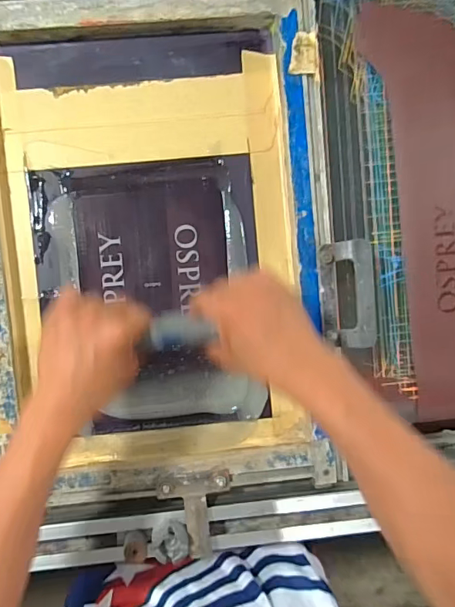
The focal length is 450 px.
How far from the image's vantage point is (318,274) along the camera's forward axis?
0.512m

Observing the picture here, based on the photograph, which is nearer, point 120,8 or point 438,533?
point 438,533

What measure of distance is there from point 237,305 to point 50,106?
315mm

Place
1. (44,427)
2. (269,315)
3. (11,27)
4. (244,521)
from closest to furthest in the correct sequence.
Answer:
1. (44,427)
2. (269,315)
3. (11,27)
4. (244,521)

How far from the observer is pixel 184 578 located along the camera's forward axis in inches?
19.19

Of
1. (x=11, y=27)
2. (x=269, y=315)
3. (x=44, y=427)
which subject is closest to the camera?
(x=44, y=427)

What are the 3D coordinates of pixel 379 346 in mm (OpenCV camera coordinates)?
(173, 53, 561)

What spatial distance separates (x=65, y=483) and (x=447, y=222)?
0.528 m

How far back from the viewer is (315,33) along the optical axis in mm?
513

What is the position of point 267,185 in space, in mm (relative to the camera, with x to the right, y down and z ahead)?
(40, -132, 526)

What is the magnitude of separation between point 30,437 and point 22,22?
42.3 centimetres

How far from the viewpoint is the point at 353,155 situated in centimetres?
54.9

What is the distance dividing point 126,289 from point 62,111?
208mm

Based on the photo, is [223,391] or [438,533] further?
[223,391]

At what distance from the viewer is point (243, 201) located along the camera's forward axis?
1.709 feet

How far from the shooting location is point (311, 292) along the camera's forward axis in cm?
51.3

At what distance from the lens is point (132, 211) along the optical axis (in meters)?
0.496

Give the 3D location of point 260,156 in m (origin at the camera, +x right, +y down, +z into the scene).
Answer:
(0.031, -0.163, 0.525)

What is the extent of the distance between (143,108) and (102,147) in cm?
6.3

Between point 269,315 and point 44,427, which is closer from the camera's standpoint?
point 44,427

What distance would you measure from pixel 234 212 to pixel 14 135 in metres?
0.258

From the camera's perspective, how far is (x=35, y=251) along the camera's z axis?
0.474 m

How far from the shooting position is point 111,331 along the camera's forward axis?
35.1 centimetres
